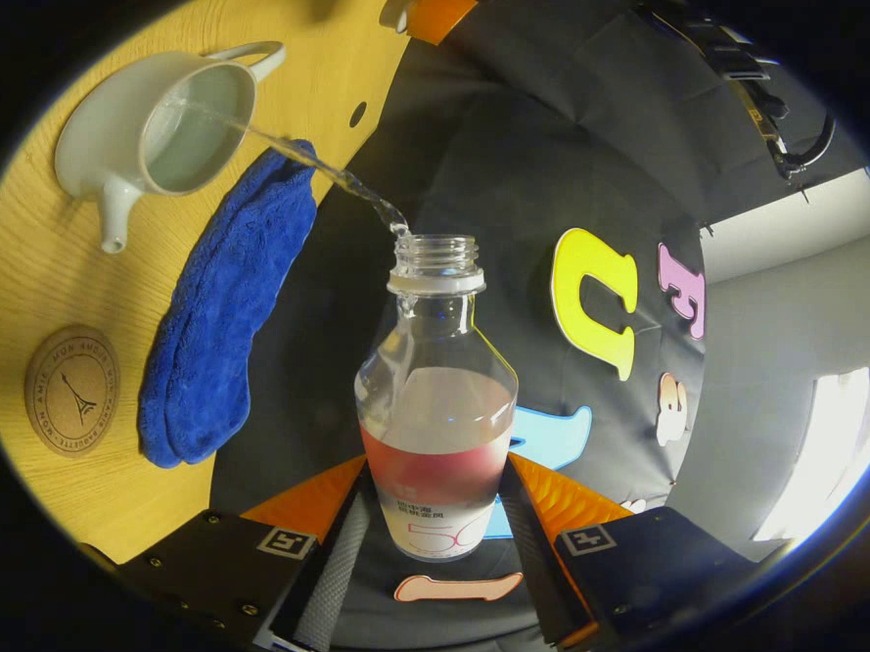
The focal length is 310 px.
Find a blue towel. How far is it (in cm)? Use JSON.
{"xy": [195, 387], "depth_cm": 19.9}
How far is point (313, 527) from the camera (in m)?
0.07
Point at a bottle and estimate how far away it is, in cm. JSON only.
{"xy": [435, 382], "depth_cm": 8.7}
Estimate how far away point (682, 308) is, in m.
0.78
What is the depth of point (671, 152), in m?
0.63
